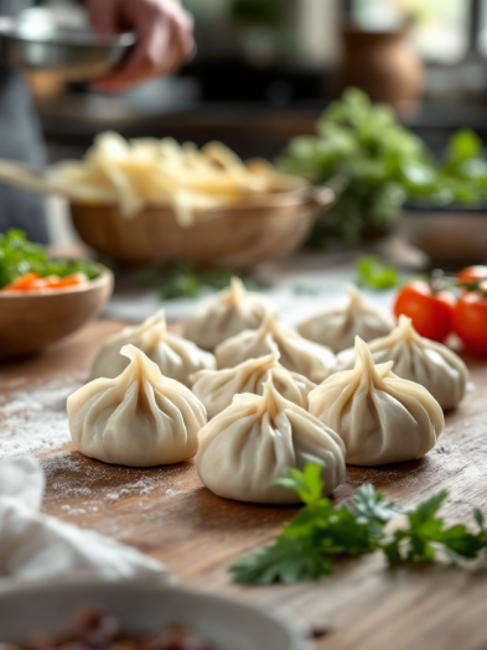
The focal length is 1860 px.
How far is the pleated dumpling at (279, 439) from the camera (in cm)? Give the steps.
Endpoints: (197, 447), (345, 446)
True size ≈ 7.3 cm
Apparent size = √((345 - 197)² + (447 - 446)²) = 148 px
Depth = focal length × true size / apparent size = 1860 × 7.3 / 148 = 91.7 cm
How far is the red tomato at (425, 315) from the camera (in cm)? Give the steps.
Endpoints: (394, 301), (452, 323)
True size ≈ 3.8 cm
Apparent size = √((452 - 394)² + (323 - 301)²) = 62 px
Depth = focal length × true size / apparent size = 1860 × 3.8 / 62 = 114.0 cm
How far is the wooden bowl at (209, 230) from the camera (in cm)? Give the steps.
Endpoints: (70, 215), (332, 202)
True size ≈ 18.9 cm
Apparent size = √((332 - 70)² + (215 - 202)²) = 262 px
Depth = focal length × true size / apparent size = 1860 × 18.9 / 262 = 134.2 cm
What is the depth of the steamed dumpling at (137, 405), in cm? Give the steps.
Endpoints: (66, 411), (206, 411)
True size ≈ 7.2 cm
Apparent size = 206 - 66 = 140 px
Depth = focal length × true size / apparent size = 1860 × 7.2 / 140 = 95.7 cm
